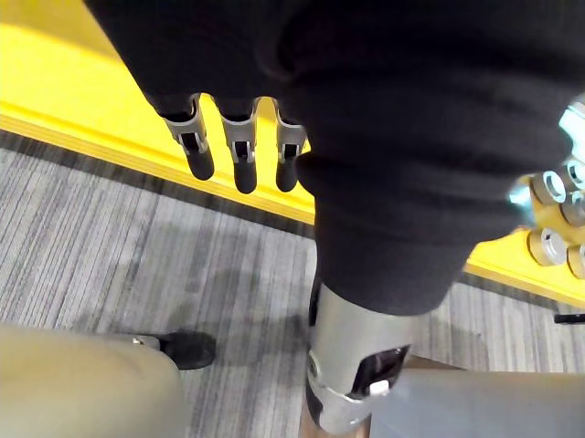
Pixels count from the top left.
distance camera the spot at (234, 117)
Give it in cm. Roughly is fine.
I'd estimate 13 cm.

Check whether the distance from the camera to the spot at (194, 275) is below 28 cm. (Y/N)
N

Depth to the spot at (41, 399), please. Give it in cm. Roughly is fine.
Around 15 cm.

How much distance separates the camera from the spot at (329, 385), in cm? Roughly is fine.
Somewhere near 14 cm.

Let me know the depth of the spot at (231, 355). Give it in cm. Roughly is fine.
Roughly 54 cm.

How far away from the viewer does the spot at (507, 341) sit, in cm? Roughly is fine.
80 cm.

How far is the spot at (108, 179) from me, looking through this camera, in cm? Roughly is fine.
55 cm.

What's the spatial distance between the spot at (194, 275) and the spot at (507, 341), in cm? Roughly is fine.
It comes to 88 cm.

